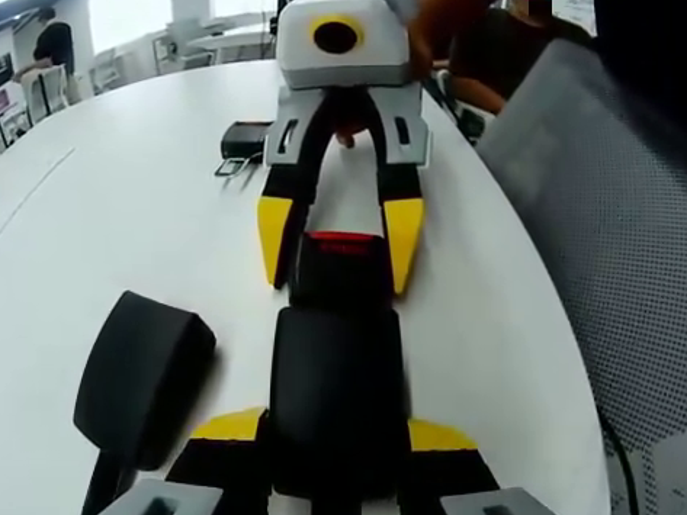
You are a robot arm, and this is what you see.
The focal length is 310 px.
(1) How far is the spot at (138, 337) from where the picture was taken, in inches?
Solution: The spot at (138, 337) sits about 4.3 inches away.
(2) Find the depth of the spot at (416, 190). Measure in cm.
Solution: I'd say 15.8 centimeters.
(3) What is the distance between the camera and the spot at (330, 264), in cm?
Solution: Approximately 14.6 centimeters.
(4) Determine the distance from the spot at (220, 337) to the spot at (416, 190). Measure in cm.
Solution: Looks like 12.7 centimeters.
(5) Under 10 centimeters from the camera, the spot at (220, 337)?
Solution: no
